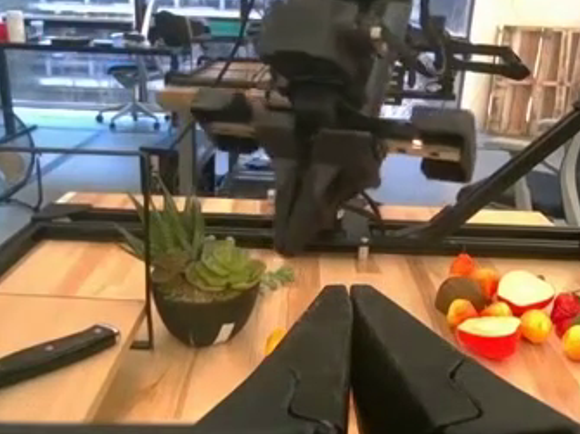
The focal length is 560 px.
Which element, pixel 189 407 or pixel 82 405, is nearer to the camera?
pixel 82 405

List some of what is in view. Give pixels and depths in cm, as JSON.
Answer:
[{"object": "spiky green plant", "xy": [201, 261], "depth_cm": 51.1}]

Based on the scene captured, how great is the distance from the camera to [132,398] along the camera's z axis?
17.70 inches

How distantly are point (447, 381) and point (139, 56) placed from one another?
3.96 metres

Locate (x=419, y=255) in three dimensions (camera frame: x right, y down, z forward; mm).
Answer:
(169, 49, 724)

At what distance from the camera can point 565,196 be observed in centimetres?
207.1

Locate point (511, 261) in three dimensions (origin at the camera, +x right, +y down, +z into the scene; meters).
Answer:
(0.282, 0.057, 0.705)

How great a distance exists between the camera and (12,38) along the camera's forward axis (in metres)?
3.62

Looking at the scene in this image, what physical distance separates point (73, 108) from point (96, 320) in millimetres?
3855

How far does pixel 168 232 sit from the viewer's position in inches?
20.21

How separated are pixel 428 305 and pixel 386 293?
0.05 metres

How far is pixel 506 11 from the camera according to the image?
13.740 feet

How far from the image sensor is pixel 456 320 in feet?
1.78

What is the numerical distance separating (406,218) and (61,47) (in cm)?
347.0

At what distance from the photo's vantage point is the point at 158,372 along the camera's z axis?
1.581 feet

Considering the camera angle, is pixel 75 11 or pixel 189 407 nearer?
pixel 189 407

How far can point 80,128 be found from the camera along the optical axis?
3.91 meters

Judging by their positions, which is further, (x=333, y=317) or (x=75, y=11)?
(x=75, y=11)
